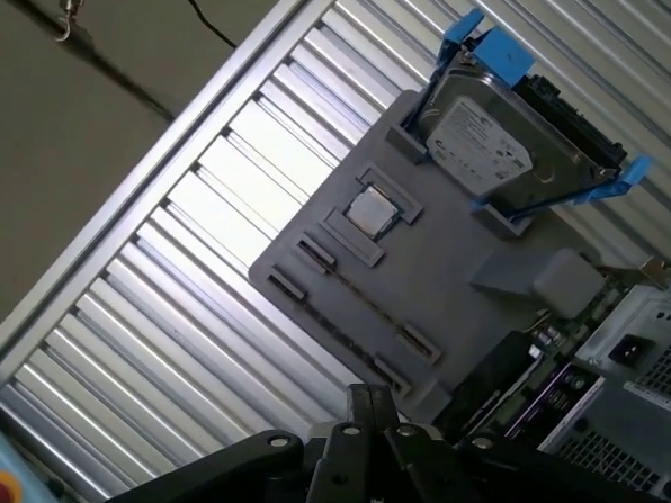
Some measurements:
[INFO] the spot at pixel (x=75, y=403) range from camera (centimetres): 37.2
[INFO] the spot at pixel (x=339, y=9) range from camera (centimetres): 37.5
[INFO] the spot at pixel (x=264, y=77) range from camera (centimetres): 37.3
